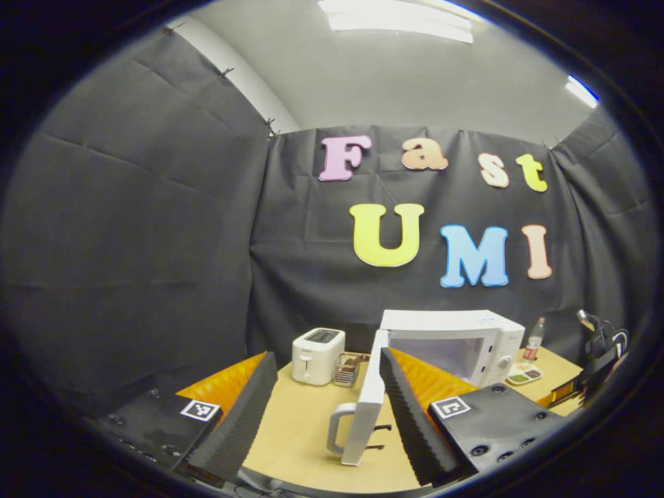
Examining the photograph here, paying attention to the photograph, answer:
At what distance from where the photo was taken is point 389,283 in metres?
0.948

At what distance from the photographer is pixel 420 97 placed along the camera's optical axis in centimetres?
177.5

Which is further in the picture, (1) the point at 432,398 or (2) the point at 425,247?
(2) the point at 425,247

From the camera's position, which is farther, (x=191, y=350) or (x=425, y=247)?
(x=425, y=247)

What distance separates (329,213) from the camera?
1.074 m

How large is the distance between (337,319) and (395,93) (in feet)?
8.632

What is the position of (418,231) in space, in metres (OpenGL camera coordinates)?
(0.398, 0.093, -0.966)

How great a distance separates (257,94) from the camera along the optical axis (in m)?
1.722

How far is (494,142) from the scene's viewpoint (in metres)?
0.958

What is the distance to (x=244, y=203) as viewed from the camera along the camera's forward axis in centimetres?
102.6

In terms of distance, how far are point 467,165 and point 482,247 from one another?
52.9 centimetres

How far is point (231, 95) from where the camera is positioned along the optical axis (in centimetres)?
87.4

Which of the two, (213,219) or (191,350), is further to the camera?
(213,219)

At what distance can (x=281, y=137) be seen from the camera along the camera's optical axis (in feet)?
4.183

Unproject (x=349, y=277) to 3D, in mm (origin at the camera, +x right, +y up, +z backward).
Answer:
(80, -143, -984)

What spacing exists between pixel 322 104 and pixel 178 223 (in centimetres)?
252.4

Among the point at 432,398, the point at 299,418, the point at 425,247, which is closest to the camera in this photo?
the point at 432,398

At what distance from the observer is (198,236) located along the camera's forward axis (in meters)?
0.766

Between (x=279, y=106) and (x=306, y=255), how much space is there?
93.10 inches

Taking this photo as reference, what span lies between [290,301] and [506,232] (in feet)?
3.817

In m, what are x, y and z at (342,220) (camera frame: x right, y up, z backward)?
(0.048, 0.153, -1.052)

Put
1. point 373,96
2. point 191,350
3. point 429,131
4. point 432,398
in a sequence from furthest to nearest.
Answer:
point 373,96 → point 429,131 → point 191,350 → point 432,398

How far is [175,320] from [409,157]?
140.2 cm
